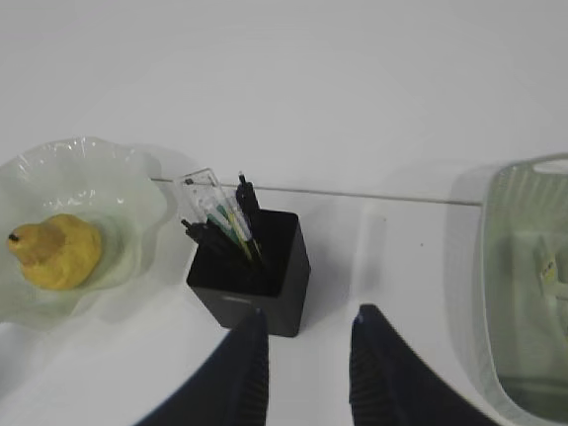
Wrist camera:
How far is the yellow pear @ (57, 251) from the end of the gripper fingers? Round it. Right now, the yellow pear @ (57, 251) is 40cm from the gripper tips.
